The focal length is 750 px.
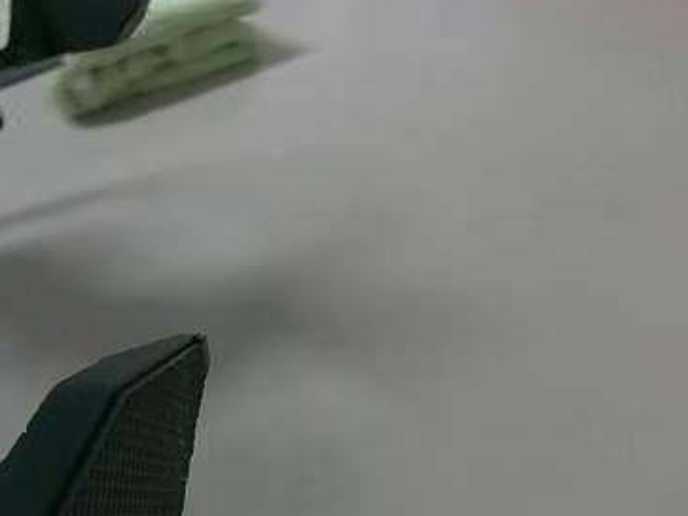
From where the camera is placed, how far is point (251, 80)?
48.6 cm

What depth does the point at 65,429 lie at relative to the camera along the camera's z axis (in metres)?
0.071

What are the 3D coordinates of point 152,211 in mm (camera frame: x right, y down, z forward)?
(-89, -21, 355)

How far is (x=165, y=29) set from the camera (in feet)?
1.564

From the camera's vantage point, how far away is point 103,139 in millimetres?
433

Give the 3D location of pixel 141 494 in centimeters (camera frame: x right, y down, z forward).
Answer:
(-2.1, 2.5, 7.8)

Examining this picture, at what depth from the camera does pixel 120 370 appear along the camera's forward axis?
0.084m

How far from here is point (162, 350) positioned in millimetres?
94

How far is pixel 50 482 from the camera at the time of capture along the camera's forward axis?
0.065m

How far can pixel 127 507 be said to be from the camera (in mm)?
74

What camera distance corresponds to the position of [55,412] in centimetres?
7.4

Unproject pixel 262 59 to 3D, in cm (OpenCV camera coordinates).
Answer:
(-5.5, -13.4, 51.5)
